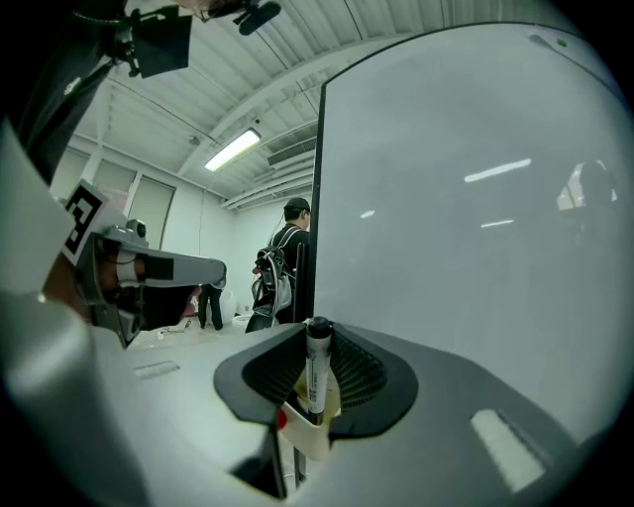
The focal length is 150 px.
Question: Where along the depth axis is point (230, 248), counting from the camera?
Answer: Approx. 353.8 cm.

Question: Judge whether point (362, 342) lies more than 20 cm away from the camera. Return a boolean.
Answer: False

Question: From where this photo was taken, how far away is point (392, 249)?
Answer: Approx. 17.5 cm.

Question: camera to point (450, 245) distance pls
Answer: Approx. 13.1 cm.

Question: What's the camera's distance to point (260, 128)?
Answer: Approx. 155.9 cm.

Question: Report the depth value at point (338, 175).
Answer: Approx. 25.0 cm.

